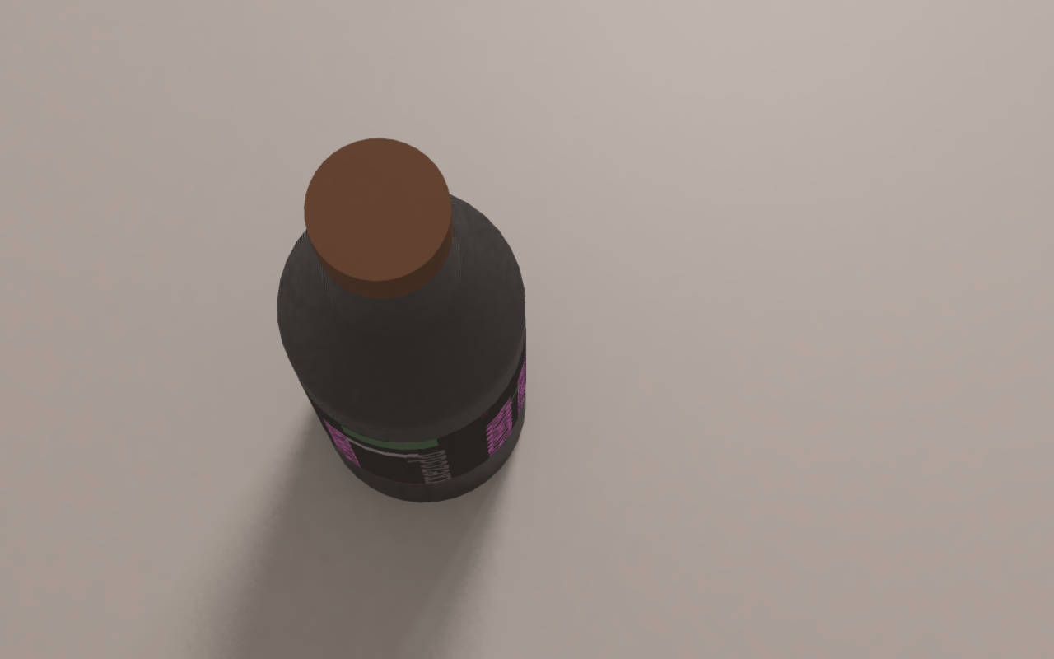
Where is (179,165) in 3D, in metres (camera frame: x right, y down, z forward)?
(-0.105, -0.050, 0.731)

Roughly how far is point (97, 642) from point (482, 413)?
0.558 ft

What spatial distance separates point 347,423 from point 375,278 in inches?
4.31

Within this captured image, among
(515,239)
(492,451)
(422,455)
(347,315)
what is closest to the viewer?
(347,315)

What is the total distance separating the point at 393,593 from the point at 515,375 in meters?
0.124

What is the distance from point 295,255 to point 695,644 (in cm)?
19.8

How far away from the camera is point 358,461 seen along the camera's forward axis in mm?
658

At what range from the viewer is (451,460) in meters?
0.639

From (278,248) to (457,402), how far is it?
17.0cm

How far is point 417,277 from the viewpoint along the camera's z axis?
49.3 cm

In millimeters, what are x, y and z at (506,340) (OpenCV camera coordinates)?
(-5, 3, 572)

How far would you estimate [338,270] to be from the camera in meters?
0.487

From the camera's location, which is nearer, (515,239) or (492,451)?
(492,451)

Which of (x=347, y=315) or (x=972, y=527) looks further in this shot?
(x=972, y=527)

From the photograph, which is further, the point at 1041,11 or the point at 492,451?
the point at 1041,11

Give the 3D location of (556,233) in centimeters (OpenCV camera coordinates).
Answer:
(0.9, -2.9, 72.6)

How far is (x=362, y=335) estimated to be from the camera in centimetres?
54.1

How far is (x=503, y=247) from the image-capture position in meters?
0.577

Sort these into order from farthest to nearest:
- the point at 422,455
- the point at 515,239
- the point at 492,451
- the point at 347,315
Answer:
the point at 515,239 > the point at 492,451 > the point at 422,455 > the point at 347,315

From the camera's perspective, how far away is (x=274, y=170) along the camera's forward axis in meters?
0.730

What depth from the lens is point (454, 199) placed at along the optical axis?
0.580m

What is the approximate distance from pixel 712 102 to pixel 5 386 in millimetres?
229

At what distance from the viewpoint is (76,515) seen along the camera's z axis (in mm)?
709
